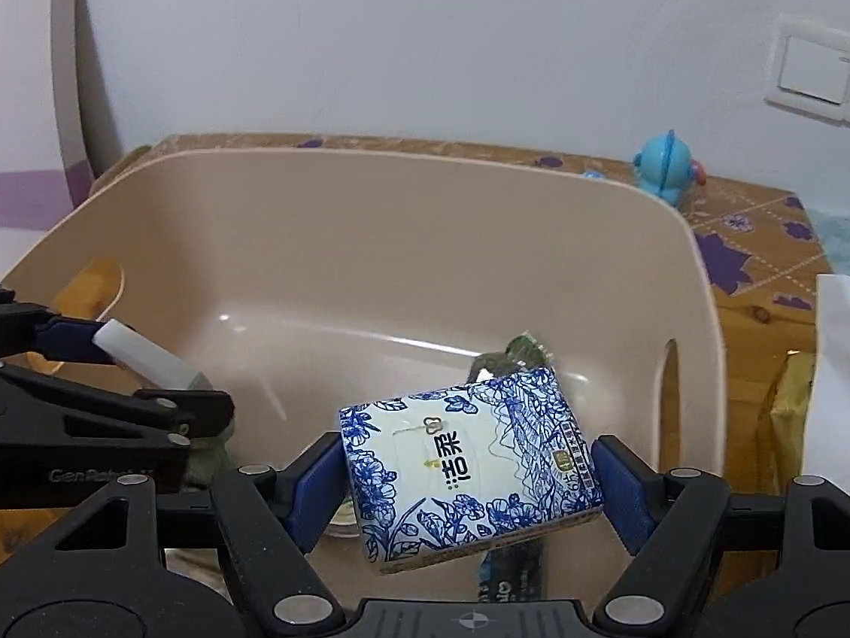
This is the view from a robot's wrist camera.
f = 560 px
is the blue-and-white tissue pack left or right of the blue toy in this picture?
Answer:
left
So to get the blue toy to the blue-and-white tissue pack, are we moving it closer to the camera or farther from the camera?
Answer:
closer
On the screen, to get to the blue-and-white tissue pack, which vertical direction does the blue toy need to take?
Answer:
down
